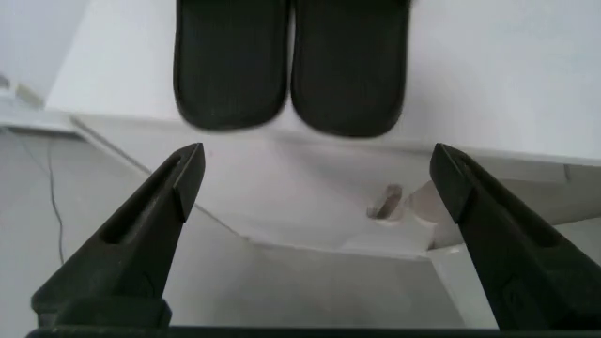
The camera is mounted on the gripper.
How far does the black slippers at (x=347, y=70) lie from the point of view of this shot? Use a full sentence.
From the lens, the black slippers at (x=347, y=70) is about 8.6 inches away.
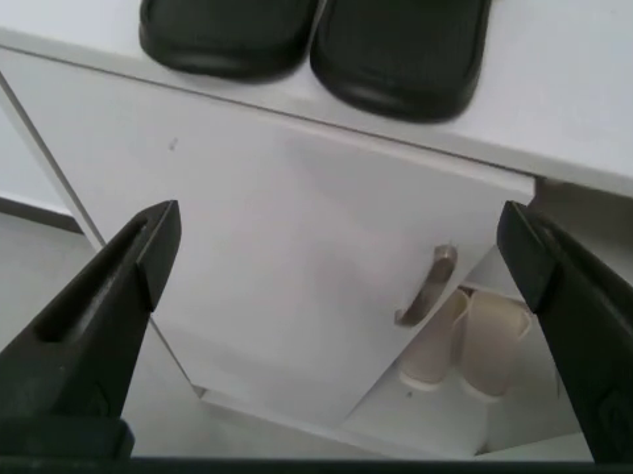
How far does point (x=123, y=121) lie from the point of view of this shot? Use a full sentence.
From the lens, point (x=123, y=121) is about 9.3 inches away.
